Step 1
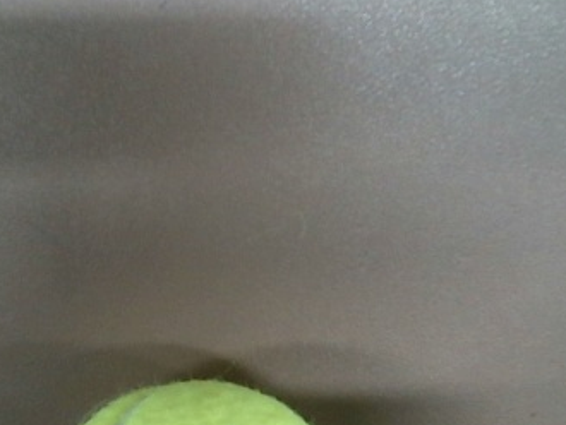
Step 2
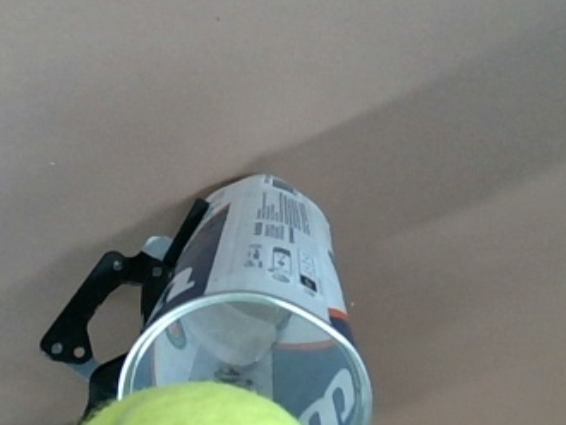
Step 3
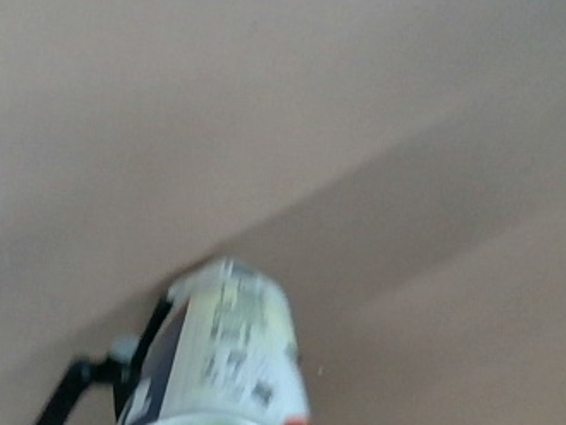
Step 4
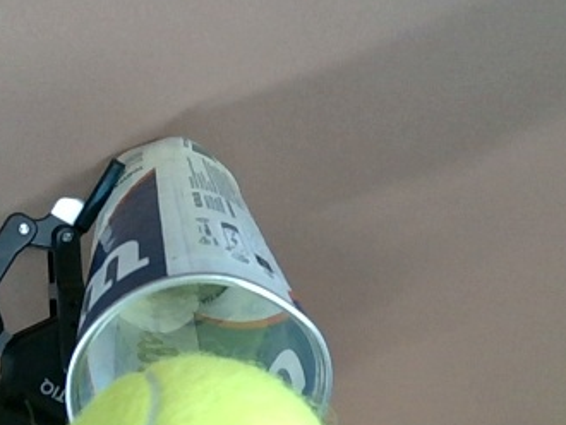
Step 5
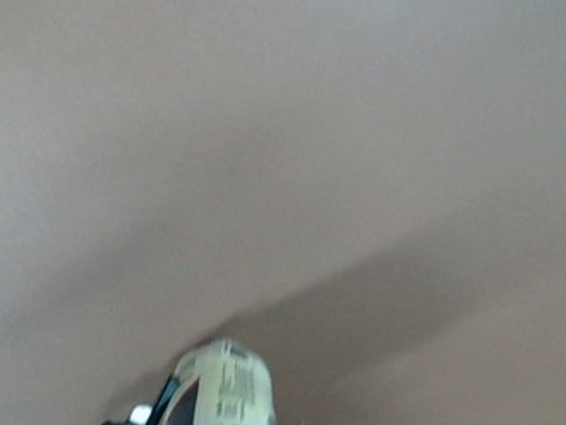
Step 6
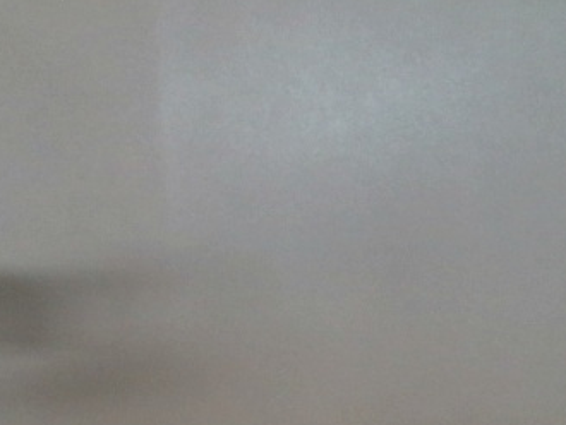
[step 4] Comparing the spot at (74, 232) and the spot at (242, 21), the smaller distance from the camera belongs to the spot at (74, 232).
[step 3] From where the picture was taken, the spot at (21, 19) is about 33.7 cm away.
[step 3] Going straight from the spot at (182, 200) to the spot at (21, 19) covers 12.6 cm.
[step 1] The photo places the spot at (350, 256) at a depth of 15.1 cm.
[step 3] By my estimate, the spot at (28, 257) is 37.6 cm from the camera.
